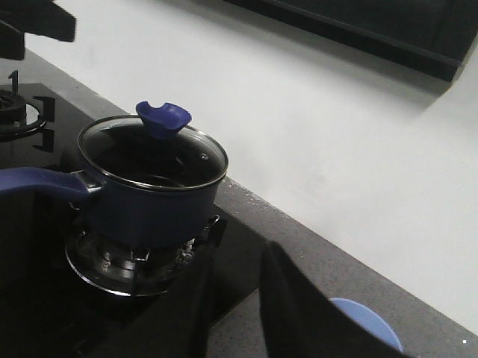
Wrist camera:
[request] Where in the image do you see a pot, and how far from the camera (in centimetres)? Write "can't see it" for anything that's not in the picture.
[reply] (146, 205), 36.2cm
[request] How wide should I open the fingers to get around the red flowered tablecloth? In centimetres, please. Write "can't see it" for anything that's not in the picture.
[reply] can't see it
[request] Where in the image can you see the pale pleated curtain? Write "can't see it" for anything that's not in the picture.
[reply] can't see it
